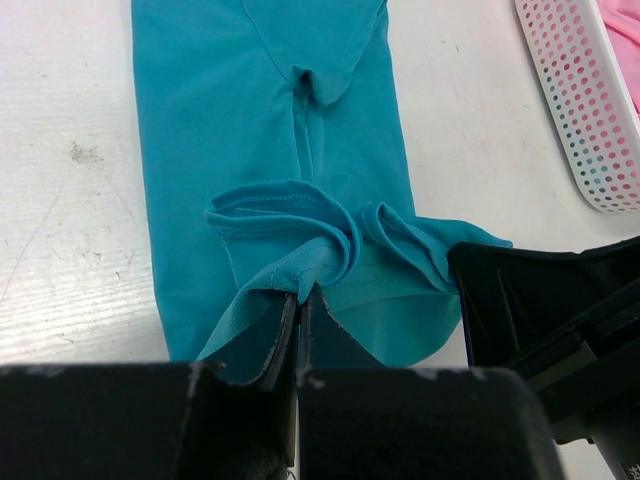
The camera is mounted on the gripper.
From the camera's viewpoint, the closer of pixel (637, 229) and the teal cloth t-shirt at (231, 120) is the teal cloth t-shirt at (231, 120).
The camera's distance to pixel (102, 244) comes out to 9.9 in.
Seen from the camera, pixel (76, 99) lies at a depth of 10.2 in.
In this image, the depth of pixel (306, 211) is roughly 7.9 in.
The picture puts pixel (232, 89) at a depth of 11.4 in.
